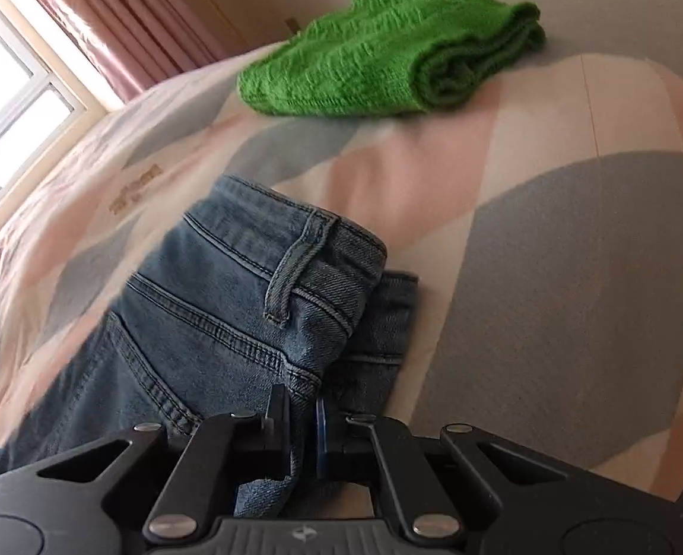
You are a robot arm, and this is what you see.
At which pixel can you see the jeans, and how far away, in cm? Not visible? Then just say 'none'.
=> (x=251, y=298), 18.5 cm
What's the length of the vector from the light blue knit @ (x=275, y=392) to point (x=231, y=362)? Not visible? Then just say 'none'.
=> none
